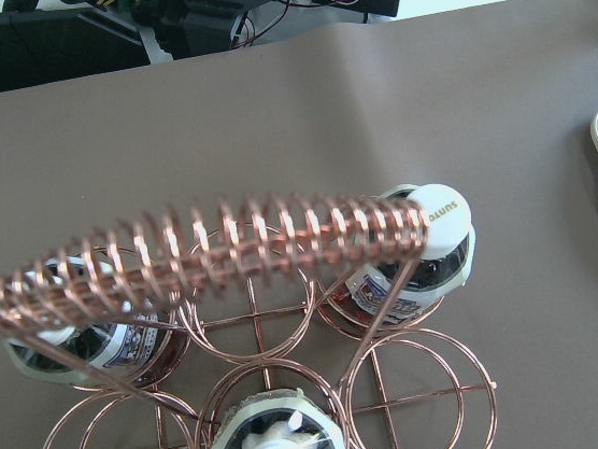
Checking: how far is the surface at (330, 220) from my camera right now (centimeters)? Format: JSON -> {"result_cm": 10.7}
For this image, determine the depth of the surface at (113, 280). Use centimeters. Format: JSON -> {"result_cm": 9.9}
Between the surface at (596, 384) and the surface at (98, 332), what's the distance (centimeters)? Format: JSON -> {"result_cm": 38.5}
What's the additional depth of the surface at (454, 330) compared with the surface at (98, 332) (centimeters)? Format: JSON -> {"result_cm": 18.5}
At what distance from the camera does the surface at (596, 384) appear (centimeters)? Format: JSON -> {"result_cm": 40.5}
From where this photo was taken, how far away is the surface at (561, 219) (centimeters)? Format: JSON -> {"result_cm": 45.3}
